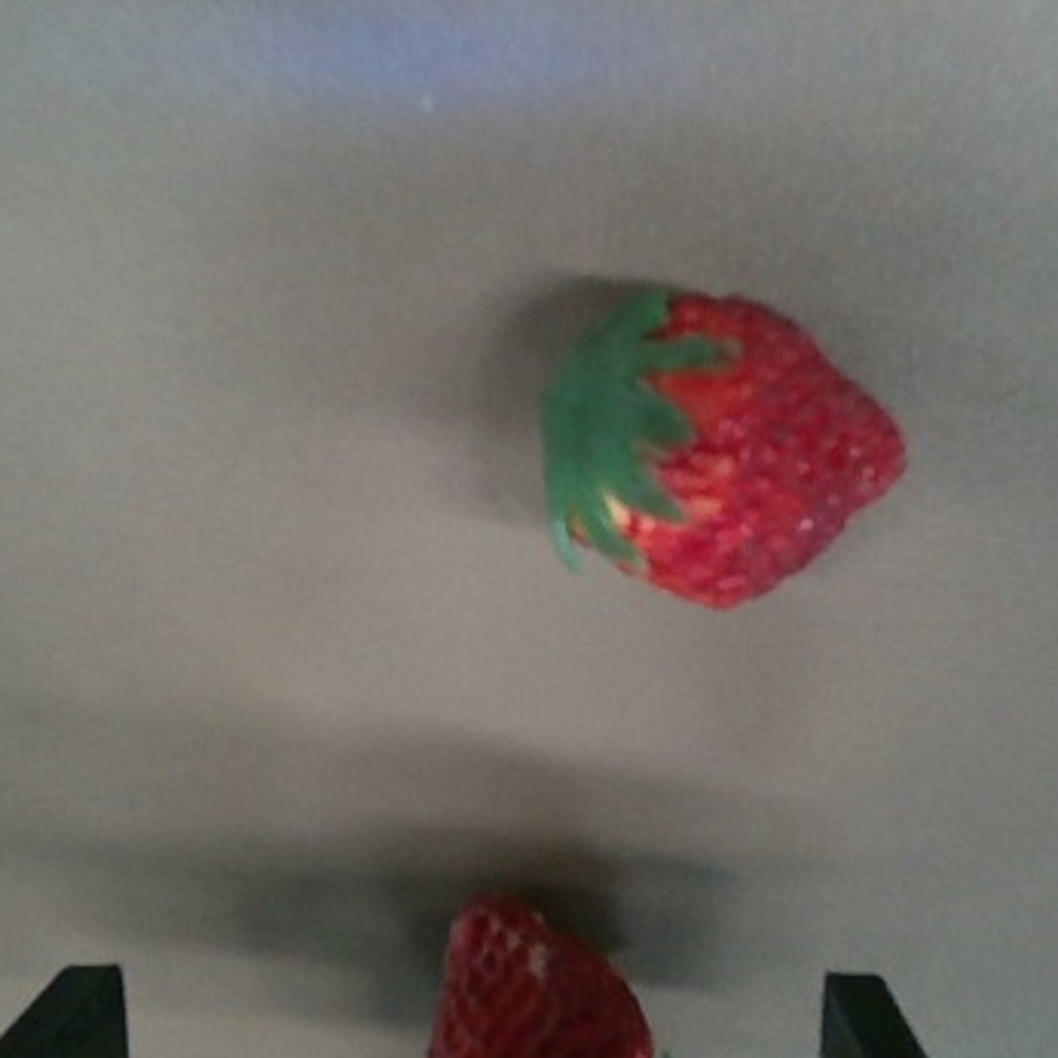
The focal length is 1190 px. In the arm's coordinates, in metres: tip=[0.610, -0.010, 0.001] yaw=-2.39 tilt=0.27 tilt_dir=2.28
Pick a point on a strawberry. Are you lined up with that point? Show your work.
Strawberry: pixel (717, 454)
Where the gripper would land: (486, 998)
Offset right in the picture ~ 0.026 m
Offset up in the picture ~ 0.085 m
Picture right, in the arm's axes = (cos(yaw), sin(yaw)) = (cos(-2.39), sin(-2.39)) = (-0.731, -0.683)
Picture up, in the arm's axes = (-sin(yaw), cos(yaw)) = (0.683, -0.731)
Move = offset right * picture right + offset up * picture up = 0.026 * (-0.731, -0.683) + 0.085 * (0.683, -0.731) = (0.039, -0.080) m
New position = tip + move = (0.610, -0.010) + (0.039, -0.080) = (0.649, -0.090) m
Length of the move = sqrt(0.039**2 + (-0.080)**2) = 0.089 m
Lined up (within 0.02 m)? 0.089 >= 0.02, so no
